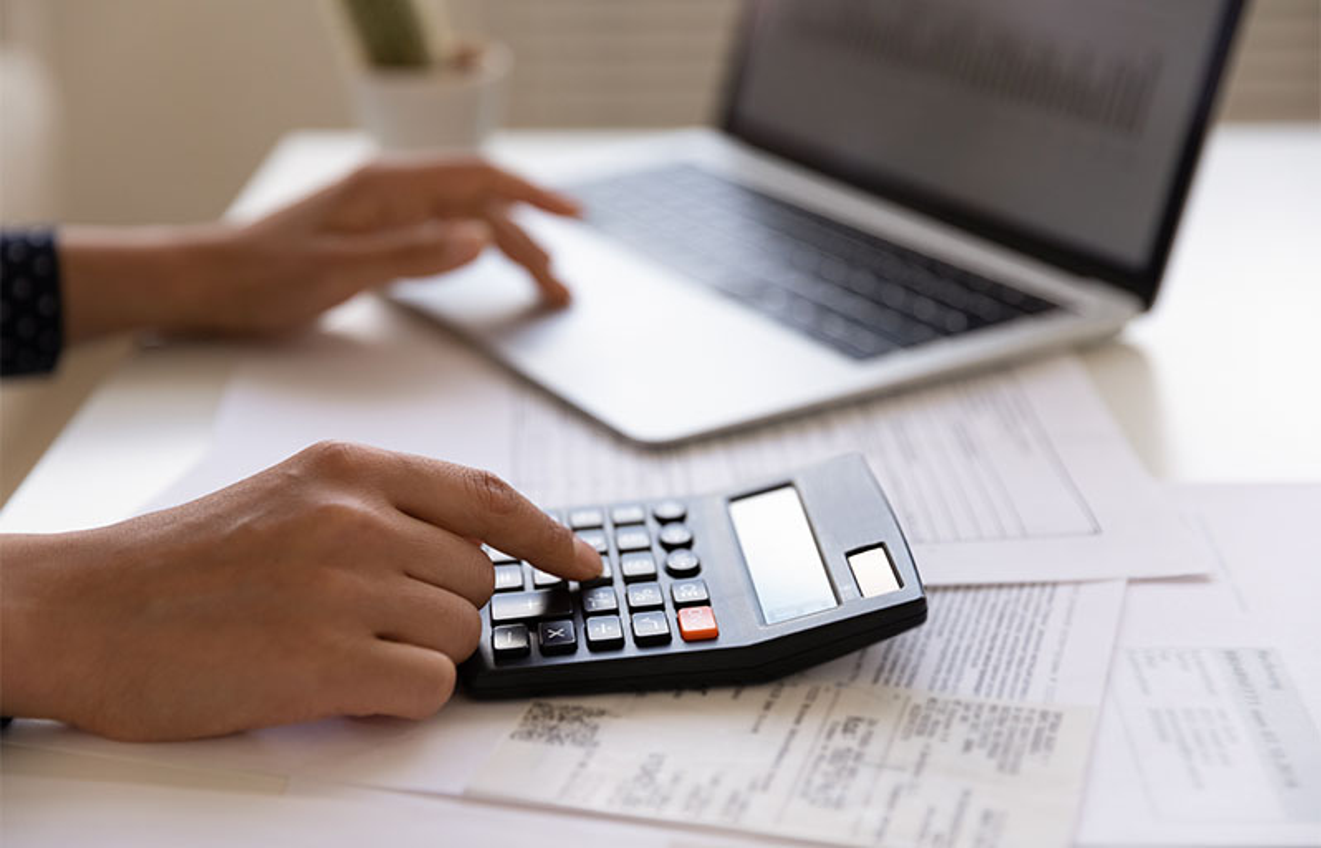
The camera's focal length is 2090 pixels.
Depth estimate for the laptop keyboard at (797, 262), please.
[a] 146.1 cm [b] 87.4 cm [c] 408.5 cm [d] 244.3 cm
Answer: [b] 87.4 cm
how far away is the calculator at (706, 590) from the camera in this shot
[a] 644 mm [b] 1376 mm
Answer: [a] 644 mm
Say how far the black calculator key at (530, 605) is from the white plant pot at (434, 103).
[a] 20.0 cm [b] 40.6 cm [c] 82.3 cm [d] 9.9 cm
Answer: [b] 40.6 cm
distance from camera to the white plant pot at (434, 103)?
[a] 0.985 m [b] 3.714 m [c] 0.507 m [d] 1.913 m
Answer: [a] 0.985 m
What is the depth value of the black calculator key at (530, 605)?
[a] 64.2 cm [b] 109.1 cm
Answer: [a] 64.2 cm
